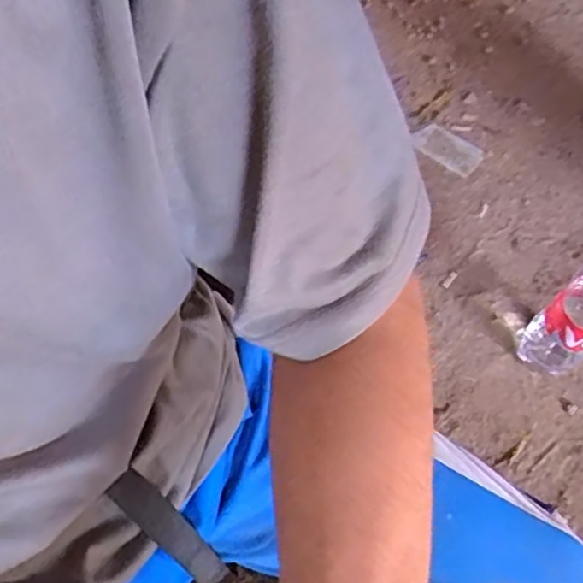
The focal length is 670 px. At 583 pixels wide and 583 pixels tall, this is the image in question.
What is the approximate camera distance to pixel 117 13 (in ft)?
0.59

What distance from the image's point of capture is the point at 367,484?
25.4 cm

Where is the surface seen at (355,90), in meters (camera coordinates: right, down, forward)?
(0.024, -0.077, 0.261)

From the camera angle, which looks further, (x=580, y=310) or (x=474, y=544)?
(x=580, y=310)

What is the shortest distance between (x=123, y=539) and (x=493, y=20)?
1.67 meters

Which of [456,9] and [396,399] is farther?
[456,9]

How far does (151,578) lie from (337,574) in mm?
288

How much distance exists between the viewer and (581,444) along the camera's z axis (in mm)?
1047

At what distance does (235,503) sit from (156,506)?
0.10 metres

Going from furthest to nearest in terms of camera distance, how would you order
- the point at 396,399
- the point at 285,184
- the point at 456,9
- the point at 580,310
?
the point at 456,9 > the point at 580,310 > the point at 396,399 > the point at 285,184

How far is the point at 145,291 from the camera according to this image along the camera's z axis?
0.950 feet

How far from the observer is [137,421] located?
376 millimetres

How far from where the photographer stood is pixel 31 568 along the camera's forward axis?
404mm

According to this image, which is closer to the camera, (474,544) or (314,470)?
(314,470)

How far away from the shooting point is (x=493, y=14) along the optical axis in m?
1.72

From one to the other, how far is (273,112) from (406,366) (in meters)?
0.12

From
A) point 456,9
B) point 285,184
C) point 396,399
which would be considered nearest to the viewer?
point 285,184

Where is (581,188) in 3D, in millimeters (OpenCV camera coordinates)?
(550, -194, 1309)

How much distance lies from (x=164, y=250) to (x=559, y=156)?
1.40 m

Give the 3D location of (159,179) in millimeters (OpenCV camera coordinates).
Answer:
(-47, -40, 237)

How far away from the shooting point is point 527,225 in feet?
4.28

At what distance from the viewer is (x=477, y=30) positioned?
5.727ft

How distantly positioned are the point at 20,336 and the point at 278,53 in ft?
0.49
